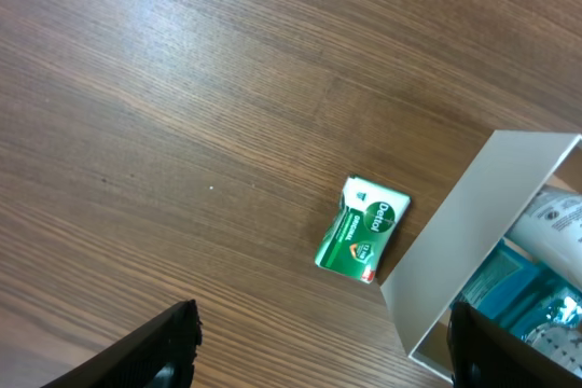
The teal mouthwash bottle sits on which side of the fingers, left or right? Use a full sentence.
To bring the tool in line with the teal mouthwash bottle, nudge it right.
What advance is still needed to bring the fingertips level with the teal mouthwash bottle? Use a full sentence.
Along the tool axis, the teal mouthwash bottle sits beyond the tool tip by 0.109 m.
